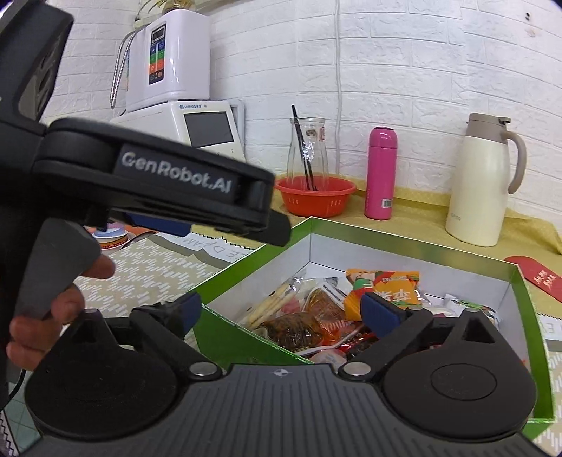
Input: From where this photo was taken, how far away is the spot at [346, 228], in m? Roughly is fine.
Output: Roughly 0.32 meters.
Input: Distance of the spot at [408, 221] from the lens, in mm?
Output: I'd say 528 millimeters.
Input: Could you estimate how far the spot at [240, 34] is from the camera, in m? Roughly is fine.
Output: 0.63 meters or so.
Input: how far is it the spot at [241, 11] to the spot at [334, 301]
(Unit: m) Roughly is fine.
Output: Looks like 0.85 meters.
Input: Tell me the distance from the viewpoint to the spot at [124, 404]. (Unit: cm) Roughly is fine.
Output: Depth: 4 centimeters.
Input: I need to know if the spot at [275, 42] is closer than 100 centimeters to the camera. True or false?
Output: True.
